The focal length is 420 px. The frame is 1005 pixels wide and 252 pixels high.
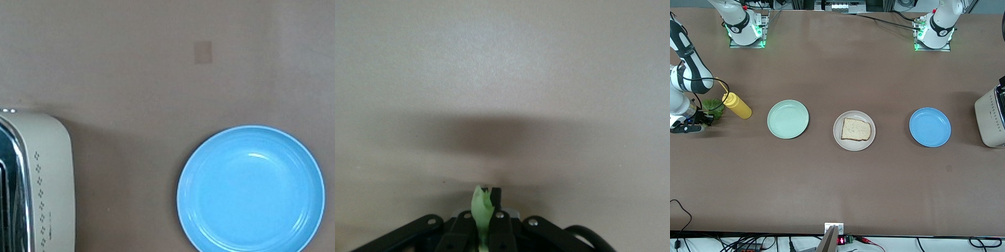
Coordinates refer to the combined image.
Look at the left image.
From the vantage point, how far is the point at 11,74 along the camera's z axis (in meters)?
0.58

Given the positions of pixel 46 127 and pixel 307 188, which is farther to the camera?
pixel 307 188

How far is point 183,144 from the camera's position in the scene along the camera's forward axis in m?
0.58

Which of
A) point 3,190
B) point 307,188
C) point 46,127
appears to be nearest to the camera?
point 3,190

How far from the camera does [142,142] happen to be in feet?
1.90

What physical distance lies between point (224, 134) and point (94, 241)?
237mm

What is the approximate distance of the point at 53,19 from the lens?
582 mm

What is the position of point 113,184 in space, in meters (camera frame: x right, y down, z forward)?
(-0.076, 0.082, 0.583)

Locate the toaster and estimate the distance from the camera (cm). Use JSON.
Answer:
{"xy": [38, 217], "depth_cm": 42.5}

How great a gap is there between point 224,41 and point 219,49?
11 mm

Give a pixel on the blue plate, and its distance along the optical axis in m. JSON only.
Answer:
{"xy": [252, 198], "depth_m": 0.570}

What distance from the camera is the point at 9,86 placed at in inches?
23.07

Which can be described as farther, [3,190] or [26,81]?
[26,81]

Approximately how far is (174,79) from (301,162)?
0.672ft

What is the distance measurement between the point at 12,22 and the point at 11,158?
254 mm

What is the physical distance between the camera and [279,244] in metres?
0.56

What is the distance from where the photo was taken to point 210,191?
572 mm

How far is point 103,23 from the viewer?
57.9 centimetres

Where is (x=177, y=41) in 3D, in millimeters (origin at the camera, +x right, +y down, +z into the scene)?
(14, -111, 576)
